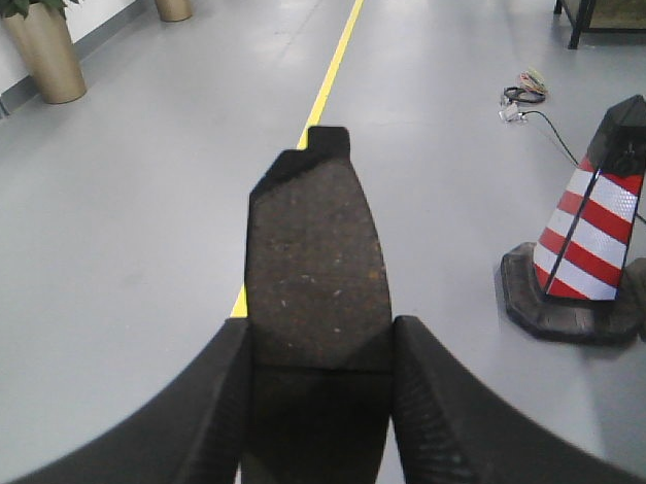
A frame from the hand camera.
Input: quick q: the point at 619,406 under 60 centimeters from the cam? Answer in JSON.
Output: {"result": false}
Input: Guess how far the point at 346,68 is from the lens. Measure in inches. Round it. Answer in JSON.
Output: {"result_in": 113}
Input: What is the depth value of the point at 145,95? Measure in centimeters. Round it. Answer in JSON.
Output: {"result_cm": 279}
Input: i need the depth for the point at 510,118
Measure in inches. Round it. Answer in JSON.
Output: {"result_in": 92}
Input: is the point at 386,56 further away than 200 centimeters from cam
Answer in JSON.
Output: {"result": true}
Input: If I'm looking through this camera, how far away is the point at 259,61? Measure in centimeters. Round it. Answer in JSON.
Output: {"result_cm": 305}
